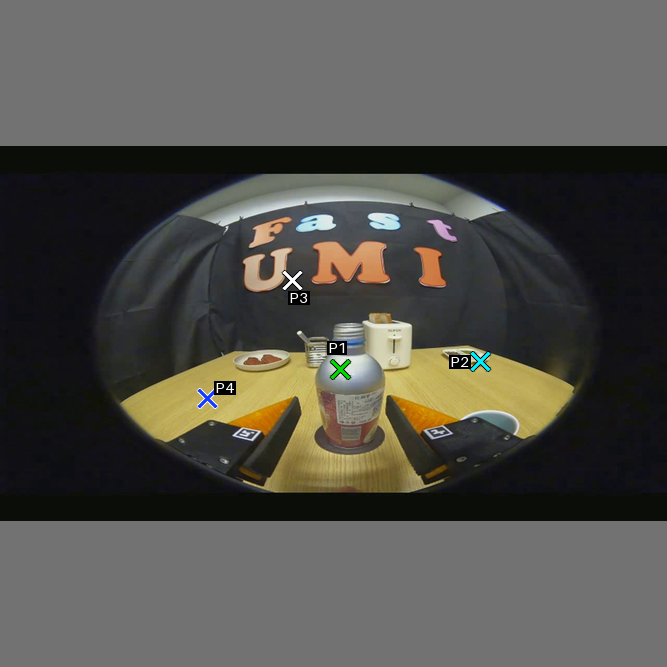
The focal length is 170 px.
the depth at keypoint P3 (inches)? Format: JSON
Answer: {"result_in": 32.7}
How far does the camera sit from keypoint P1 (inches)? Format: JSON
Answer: {"result_in": 6.3}
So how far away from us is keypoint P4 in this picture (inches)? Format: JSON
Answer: {"result_in": 12.5}
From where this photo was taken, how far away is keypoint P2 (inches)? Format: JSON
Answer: {"result_in": 17.0}
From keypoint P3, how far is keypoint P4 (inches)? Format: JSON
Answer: {"result_in": 29.3}
